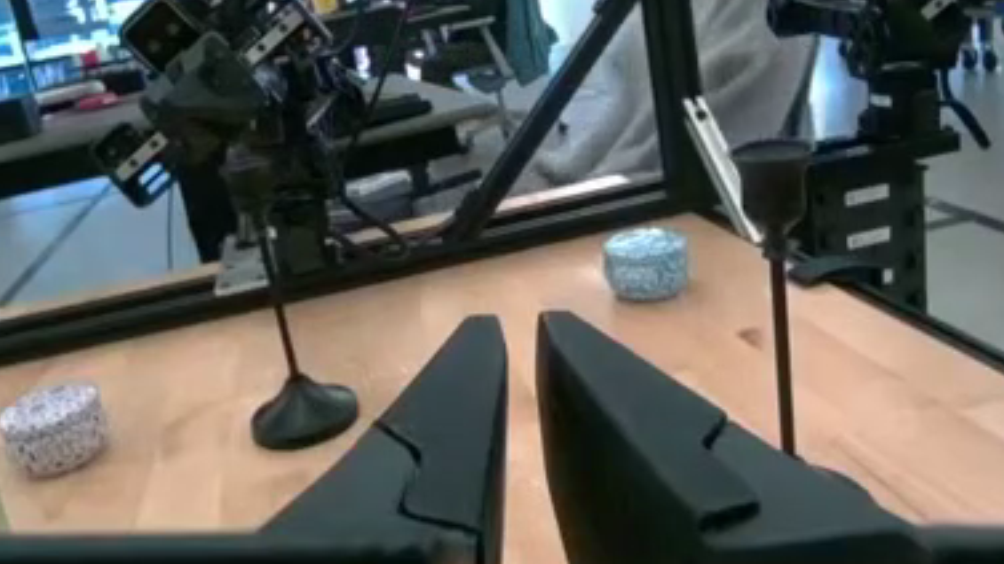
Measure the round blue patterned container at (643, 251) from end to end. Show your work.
Physical span ≈ 5.9 cm
Opposite edges: (605, 264), (688, 264)
Apparent span = 688 − 605 = 83 px
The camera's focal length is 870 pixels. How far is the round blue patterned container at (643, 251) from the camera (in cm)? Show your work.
Distance from the camera = focal length × physical span / apparent span = 870 × 5.9 / 83 = 61.8 cm
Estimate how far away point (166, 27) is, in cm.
59.2
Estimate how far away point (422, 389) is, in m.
0.083
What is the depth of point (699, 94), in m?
0.789
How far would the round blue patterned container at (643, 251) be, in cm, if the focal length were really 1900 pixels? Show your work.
Distance from the camera = focal length × physical span / apparent span = 1900 × 5.9 / 83 = 135.1 cm
